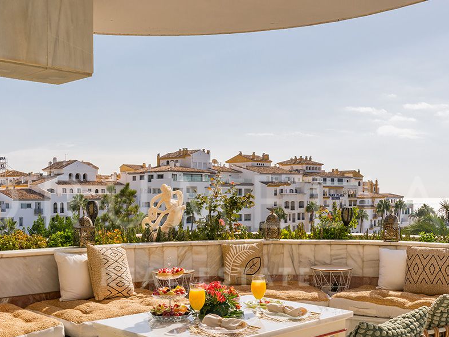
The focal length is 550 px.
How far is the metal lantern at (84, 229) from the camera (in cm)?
552.3
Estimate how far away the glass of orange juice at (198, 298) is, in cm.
338.5
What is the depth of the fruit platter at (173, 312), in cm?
346.7
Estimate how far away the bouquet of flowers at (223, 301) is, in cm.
343.6
